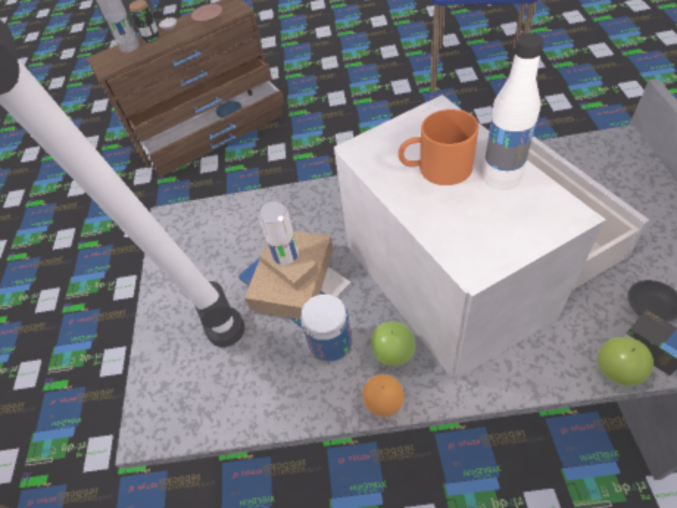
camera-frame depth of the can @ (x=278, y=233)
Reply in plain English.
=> I'd estimate 92cm.
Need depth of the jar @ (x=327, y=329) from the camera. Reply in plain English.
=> The camera is 86cm from the jar @ (x=327, y=329).
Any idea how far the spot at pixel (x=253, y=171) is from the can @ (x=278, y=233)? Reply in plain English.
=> I'd say 149cm.
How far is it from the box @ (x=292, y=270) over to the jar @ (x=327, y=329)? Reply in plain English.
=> About 18cm, straight-line.
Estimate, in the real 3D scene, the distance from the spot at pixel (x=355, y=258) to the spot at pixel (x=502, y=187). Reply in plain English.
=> roughly 39cm
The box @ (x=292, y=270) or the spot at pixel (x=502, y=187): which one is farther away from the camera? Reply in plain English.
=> The box @ (x=292, y=270) lies farther out.
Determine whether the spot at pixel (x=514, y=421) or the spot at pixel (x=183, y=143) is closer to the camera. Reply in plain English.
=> The spot at pixel (x=514, y=421) is closer.
